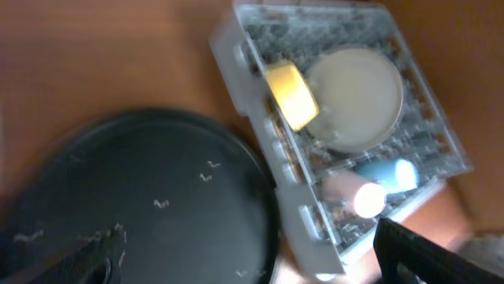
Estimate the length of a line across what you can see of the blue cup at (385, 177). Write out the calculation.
Actual size ≈ 6.7 cm
Edges: (384, 160), (388, 195)
Size in the image = √((388 - 384)² + (195 - 160)²) = 35 px
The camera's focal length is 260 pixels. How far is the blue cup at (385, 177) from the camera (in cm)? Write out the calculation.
Distance = focal length · actual size / size in the image = 260 · 6.7 / 35 = 49.8 cm
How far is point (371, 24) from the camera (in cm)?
66.1
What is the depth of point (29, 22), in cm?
36.1
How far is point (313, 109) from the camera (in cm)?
44.1
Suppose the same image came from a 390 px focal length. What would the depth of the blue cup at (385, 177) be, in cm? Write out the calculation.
Distance = focal length · actual size / size in the image = 390 · 6.7 / 35 = 74.7 cm
